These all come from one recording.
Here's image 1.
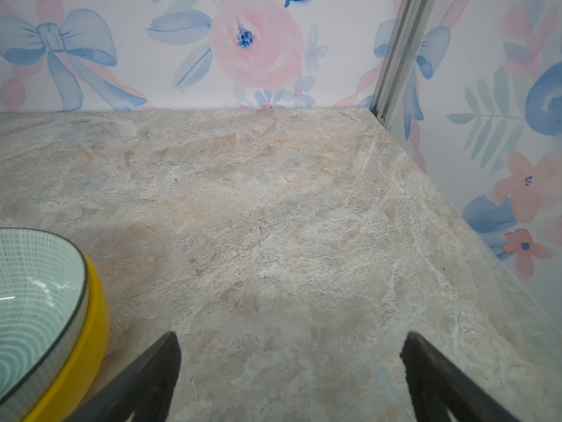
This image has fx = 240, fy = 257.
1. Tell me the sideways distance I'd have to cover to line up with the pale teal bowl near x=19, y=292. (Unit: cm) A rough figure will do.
17 centimeters left
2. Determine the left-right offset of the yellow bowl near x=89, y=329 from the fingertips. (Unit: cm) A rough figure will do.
10 centimeters left
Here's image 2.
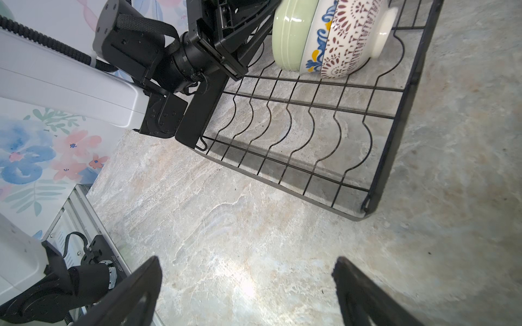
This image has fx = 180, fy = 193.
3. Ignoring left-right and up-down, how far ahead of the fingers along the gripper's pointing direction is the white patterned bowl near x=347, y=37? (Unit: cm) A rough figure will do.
18 centimeters
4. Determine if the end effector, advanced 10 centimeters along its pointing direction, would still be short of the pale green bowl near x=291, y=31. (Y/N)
Y
